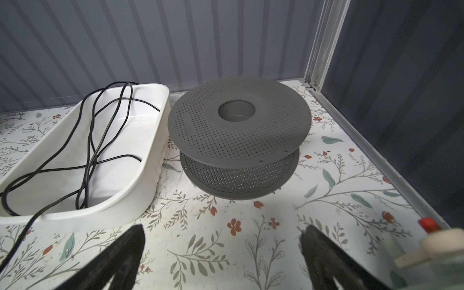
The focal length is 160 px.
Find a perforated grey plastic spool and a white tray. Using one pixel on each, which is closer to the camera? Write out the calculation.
Perforated grey plastic spool: at (247, 183), depth: about 22.8 cm
White tray: at (118, 172), depth: about 25.6 cm
Compare the depths: 22.8 < 25.6
Closer: perforated grey plastic spool
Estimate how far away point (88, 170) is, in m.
0.246
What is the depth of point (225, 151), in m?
0.188
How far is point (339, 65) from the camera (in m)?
0.373
